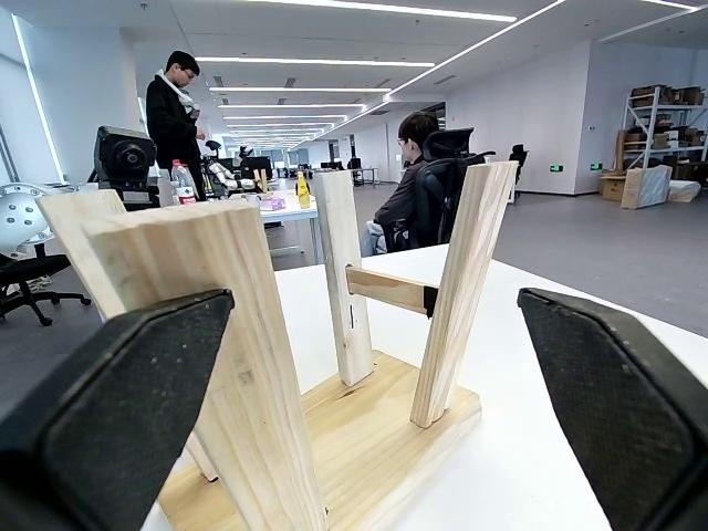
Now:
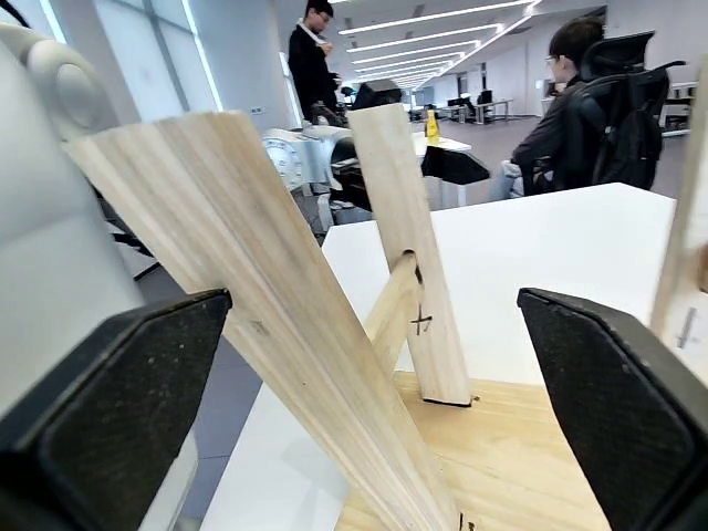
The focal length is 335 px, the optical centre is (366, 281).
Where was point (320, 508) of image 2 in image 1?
out of view
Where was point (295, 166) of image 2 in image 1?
hidden
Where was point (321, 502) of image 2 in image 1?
out of view
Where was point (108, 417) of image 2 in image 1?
on the gripper
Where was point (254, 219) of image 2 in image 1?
moved
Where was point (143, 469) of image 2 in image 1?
on the gripper
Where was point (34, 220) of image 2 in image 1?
out of view
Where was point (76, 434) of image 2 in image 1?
on the gripper
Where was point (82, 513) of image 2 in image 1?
on the gripper
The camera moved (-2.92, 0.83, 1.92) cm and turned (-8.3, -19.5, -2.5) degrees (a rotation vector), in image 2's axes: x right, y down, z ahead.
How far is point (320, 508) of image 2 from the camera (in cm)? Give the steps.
Same point in image 1: out of view, so can't triangulate
Depth by eye ~ 23.4 cm
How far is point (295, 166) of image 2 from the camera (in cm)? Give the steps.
Same point in image 1: hidden, so can't triangulate
Depth by eye ~ 35.1 cm
